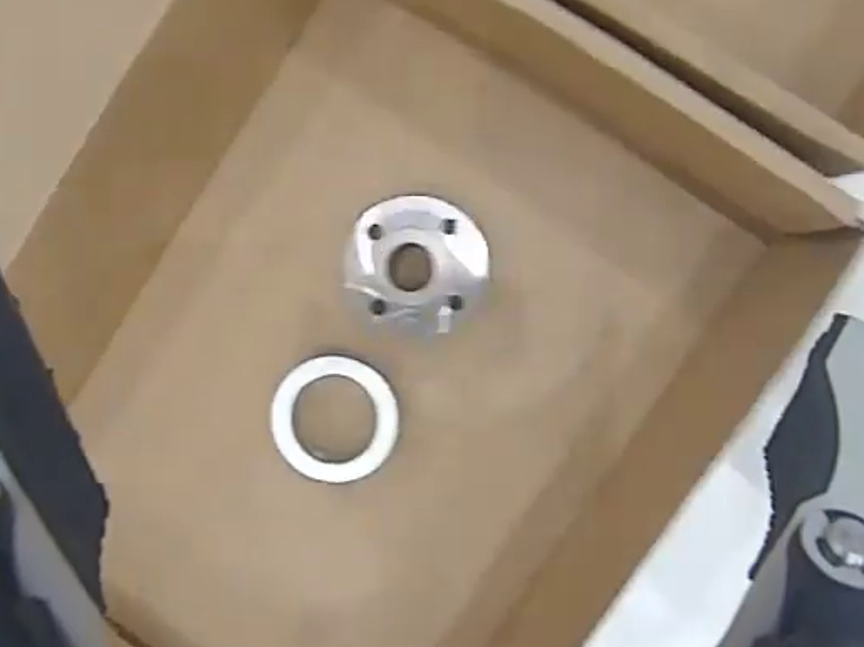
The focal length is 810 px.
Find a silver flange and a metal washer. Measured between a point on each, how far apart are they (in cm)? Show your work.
Silver flange: pixel (415, 252), depth: about 32.0 cm
Metal washer: pixel (319, 369), depth: about 31.5 cm
Gap across the image: about 5.9 cm
Depth gap = 32.0 - 31.5 = 0.5 cm
Straight-line distance = sqrt(gap across the image^2 + depth gap^2) = sqrt(5.9^2 + 0.5^2) = 5.9 cm
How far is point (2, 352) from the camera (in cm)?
10.4
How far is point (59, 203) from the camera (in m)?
0.278
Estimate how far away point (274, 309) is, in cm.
32.9
